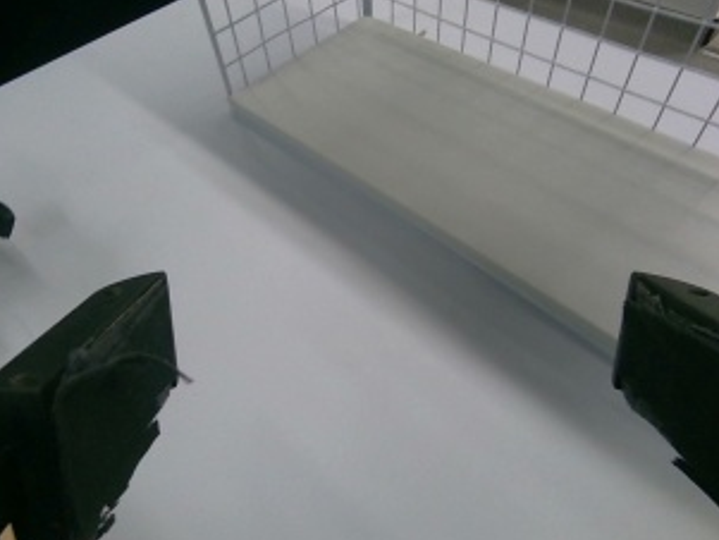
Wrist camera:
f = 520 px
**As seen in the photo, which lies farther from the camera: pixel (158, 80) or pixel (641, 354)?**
pixel (158, 80)

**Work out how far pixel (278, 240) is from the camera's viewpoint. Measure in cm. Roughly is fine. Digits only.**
32

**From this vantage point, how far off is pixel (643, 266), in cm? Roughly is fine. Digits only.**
27

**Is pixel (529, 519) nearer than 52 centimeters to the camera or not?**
Yep

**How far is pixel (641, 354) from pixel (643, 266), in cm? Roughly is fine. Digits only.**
21

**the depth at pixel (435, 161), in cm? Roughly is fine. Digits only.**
33

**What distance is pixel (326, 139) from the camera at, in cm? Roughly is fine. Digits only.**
35

